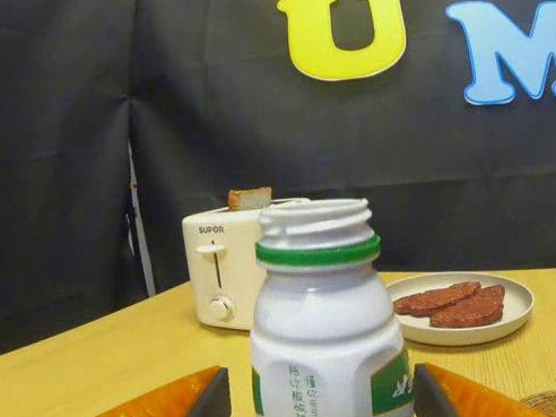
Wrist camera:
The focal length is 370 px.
Pixel (539,210) appears at a camera distance of 58.4 cm.
Of pixel (452,302) and pixel (413,284), the more distant from the viewpoint is pixel (413,284).
Seen from the camera, pixel (470,400) lies at a depth of 9.7 cm.
